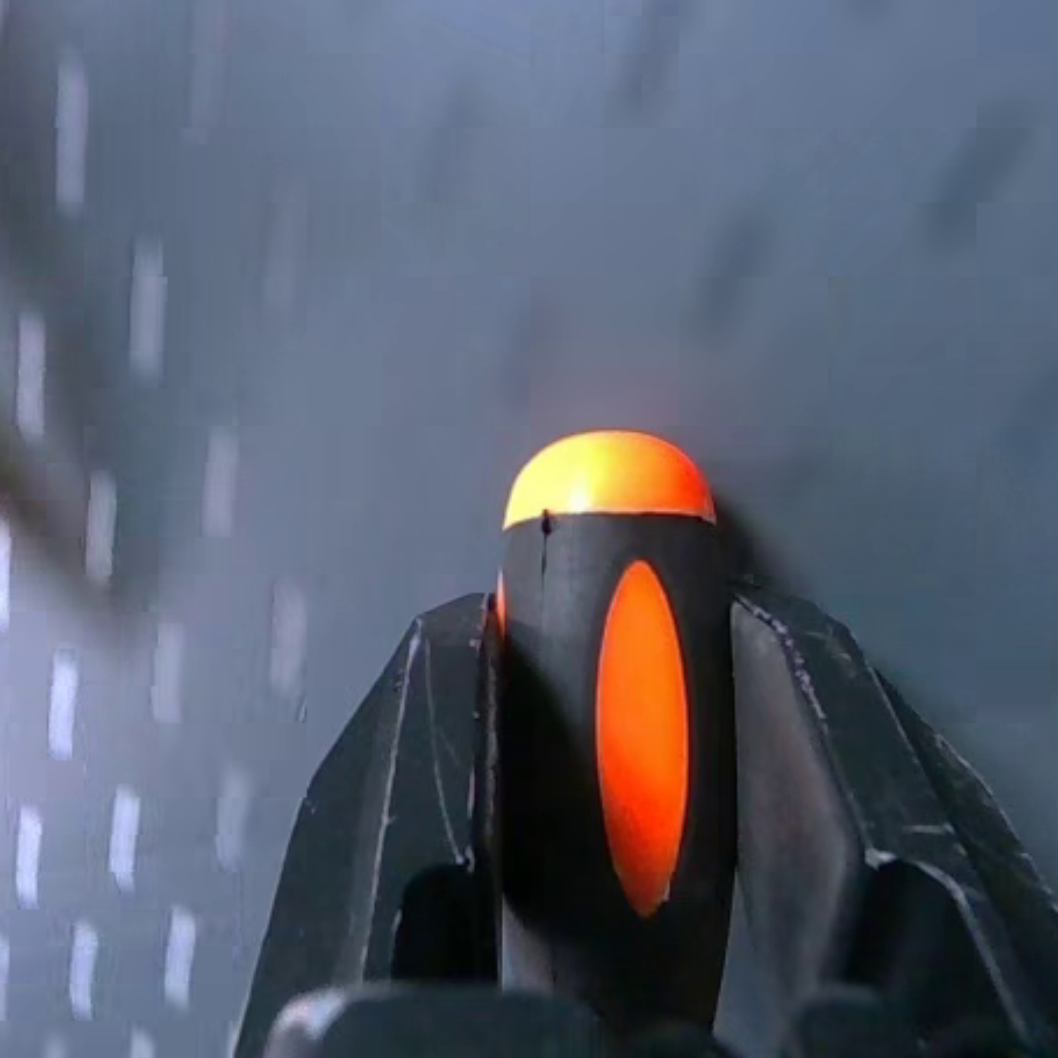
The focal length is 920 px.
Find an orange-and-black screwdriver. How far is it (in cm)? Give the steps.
Pixel: (610, 680)
Endpoints: (610, 433), (621, 1028)
Apparent size = sqrt((621 - 610)^2 + (1028 - 433)^2) = 595 px
Physical size: about 6.1 cm
Distance from the camera = focal length * physical size / apparent size = 920 * 6.1 / 595 = 9.4 cm
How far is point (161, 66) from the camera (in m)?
0.113
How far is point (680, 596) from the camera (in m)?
0.095
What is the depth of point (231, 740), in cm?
14.0
